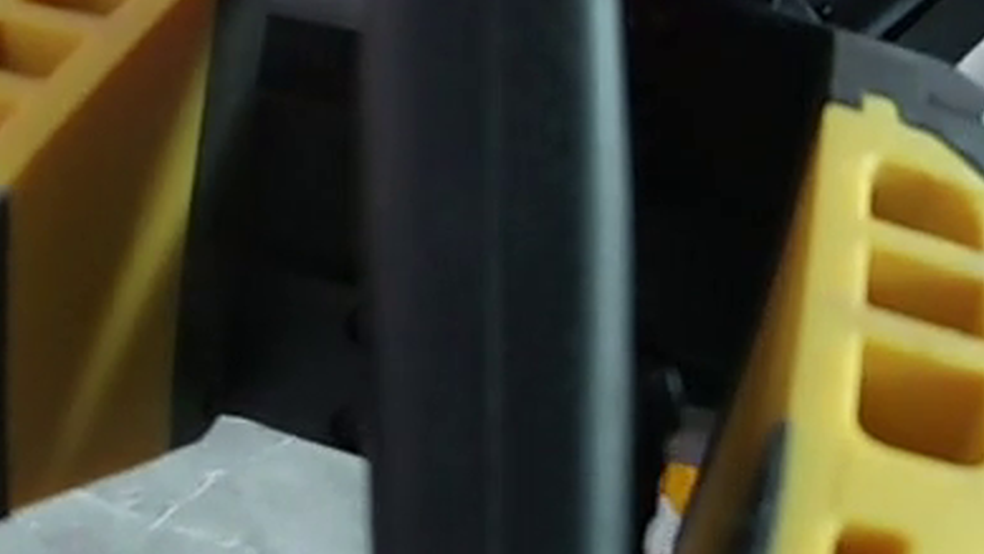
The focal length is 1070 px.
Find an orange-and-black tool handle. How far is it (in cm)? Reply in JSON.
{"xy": [492, 21], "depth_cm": 6.0}
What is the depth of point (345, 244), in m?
0.129
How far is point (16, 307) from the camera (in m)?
0.079
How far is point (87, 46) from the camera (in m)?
0.086
